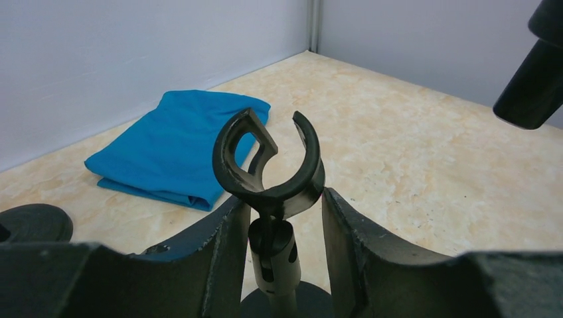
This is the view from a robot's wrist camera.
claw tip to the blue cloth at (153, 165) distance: 301 mm
